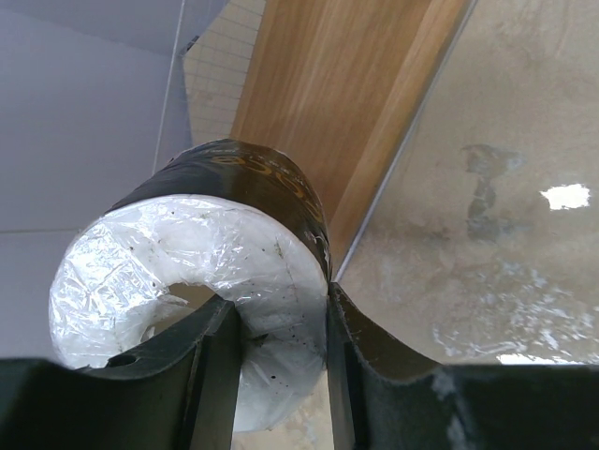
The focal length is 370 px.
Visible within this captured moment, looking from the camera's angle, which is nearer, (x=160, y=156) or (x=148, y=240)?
(x=148, y=240)

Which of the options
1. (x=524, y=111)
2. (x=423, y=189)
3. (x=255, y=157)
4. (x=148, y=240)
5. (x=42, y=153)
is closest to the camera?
(x=148, y=240)

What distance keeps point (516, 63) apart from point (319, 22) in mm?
150

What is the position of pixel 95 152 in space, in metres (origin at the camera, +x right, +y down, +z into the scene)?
(-0.242, -0.087, 0.417)

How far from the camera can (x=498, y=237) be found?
202mm

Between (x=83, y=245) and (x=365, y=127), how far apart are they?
0.627 feet

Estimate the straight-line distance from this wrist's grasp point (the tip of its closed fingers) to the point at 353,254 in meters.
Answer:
0.141

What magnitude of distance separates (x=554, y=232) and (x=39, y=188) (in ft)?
1.476

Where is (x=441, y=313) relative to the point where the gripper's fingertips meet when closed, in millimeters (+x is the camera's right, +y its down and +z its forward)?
(95, 30, 83)

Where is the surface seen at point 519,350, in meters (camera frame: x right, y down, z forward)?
(0.118, 0.067, 0.198)

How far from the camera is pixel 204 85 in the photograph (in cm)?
43.7

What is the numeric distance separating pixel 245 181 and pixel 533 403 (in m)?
0.108

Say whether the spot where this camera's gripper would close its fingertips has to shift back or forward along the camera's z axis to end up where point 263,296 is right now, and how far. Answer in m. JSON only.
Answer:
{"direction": "back", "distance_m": 0.029}

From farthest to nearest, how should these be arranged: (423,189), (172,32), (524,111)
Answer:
(172,32) → (423,189) → (524,111)

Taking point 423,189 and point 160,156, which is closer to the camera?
point 423,189

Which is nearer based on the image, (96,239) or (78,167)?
(96,239)

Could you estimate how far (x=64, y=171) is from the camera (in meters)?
0.394

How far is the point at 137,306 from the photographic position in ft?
0.387

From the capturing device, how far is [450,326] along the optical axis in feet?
0.745

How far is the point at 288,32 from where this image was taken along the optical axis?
0.304 meters

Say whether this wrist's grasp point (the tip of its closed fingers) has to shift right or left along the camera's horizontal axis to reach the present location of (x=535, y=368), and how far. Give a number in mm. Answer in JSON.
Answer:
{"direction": "right", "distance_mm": 30}

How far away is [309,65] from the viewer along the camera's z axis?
0.942 ft

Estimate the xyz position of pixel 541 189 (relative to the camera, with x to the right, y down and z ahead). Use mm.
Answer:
(121, -20, 185)

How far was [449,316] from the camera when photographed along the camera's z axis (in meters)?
0.227

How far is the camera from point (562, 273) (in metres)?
0.181

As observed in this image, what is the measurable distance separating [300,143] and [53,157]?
0.930 ft

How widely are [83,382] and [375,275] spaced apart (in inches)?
9.47
